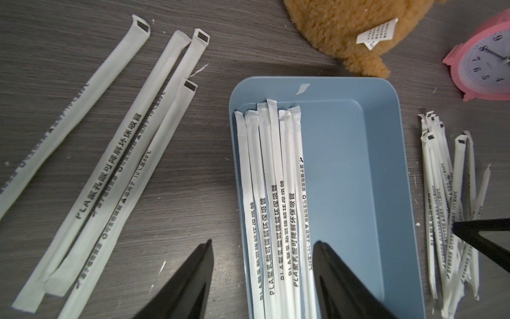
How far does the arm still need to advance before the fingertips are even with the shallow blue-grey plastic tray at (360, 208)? The shallow blue-grey plastic tray: 4.0 inches.
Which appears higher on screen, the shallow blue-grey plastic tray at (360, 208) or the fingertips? In the camera image, the shallow blue-grey plastic tray at (360, 208) appears higher than the fingertips.
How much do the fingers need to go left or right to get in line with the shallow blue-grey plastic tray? I'd say 4.8 inches right.
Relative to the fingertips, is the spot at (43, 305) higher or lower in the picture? The spot at (43, 305) is lower in the picture.
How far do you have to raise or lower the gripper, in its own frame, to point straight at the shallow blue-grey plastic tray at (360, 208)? Go 2.5 inches down.
